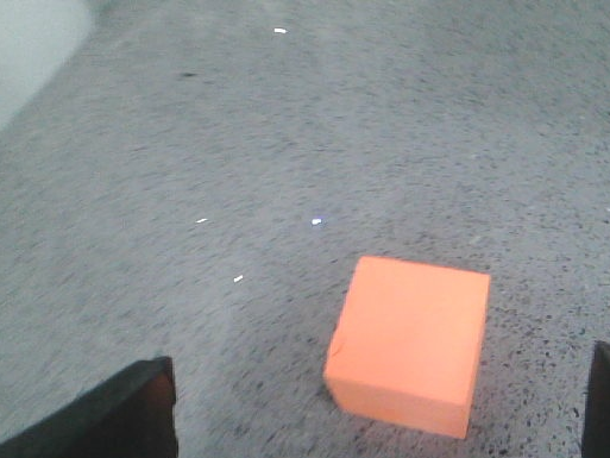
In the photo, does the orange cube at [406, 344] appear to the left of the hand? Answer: no
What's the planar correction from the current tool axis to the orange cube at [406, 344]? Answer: 1.5 centimetres to the right; 4.7 centimetres down
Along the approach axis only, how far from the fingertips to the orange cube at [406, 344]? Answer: 12.0 centimetres
